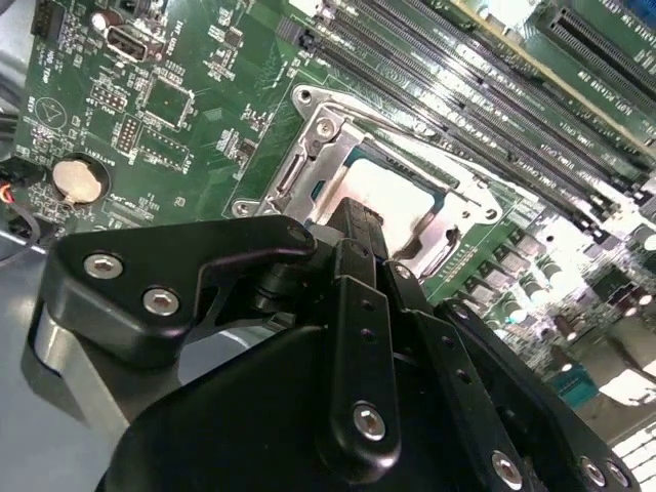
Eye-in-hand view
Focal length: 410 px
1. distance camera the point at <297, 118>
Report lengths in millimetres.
about 163 millimetres
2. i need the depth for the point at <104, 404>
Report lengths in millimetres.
about 66 millimetres
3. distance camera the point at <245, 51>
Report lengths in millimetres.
about 151 millimetres
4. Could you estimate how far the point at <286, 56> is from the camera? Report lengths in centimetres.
about 15.1 centimetres
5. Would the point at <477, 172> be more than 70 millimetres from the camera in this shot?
yep
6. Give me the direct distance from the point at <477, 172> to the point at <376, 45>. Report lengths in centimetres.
about 6.7 centimetres
